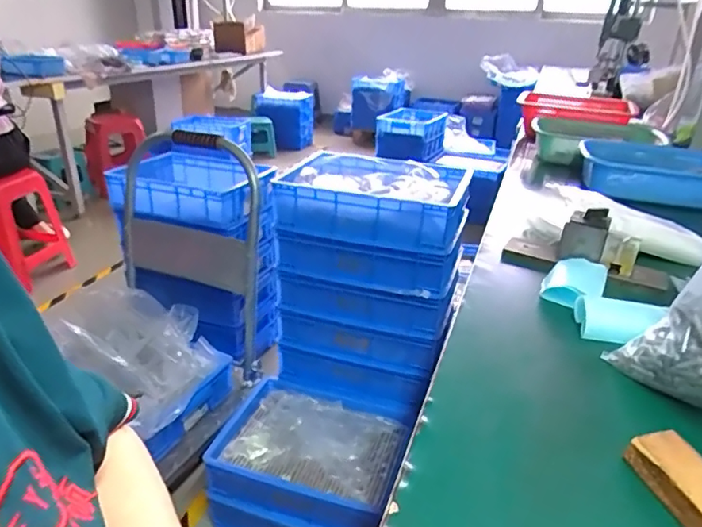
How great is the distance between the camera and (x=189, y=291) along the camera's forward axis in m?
1.59

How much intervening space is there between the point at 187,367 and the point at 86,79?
170.7cm

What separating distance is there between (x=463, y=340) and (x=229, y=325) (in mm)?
1092

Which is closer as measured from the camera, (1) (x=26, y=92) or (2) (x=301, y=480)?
(2) (x=301, y=480)

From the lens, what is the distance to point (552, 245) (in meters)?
0.78

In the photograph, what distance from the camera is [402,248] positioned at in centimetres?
110.3

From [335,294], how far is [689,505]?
88.5cm

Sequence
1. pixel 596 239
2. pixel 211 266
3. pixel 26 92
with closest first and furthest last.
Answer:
pixel 596 239 < pixel 211 266 < pixel 26 92

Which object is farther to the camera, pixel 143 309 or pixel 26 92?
pixel 26 92

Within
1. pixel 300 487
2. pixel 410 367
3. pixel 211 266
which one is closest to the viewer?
pixel 300 487

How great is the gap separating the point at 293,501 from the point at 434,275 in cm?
55.1

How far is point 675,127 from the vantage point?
54.49 inches

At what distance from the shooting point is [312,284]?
47.88 inches

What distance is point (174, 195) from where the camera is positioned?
1441 mm

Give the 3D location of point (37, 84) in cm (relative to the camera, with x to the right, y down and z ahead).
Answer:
(-131.1, -74.8, 221.8)

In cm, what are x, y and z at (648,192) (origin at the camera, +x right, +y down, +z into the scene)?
(55.2, -13.2, 98.6)

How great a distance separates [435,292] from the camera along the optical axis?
1.13m

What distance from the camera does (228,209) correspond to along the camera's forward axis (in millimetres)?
1448

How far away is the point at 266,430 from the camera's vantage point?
47.62 inches

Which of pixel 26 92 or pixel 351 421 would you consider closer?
pixel 351 421

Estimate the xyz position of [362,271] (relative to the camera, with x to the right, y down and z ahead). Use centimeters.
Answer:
(2.6, 1.7, 115.6)

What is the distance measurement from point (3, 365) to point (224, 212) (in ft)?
4.11

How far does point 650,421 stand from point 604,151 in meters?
0.81
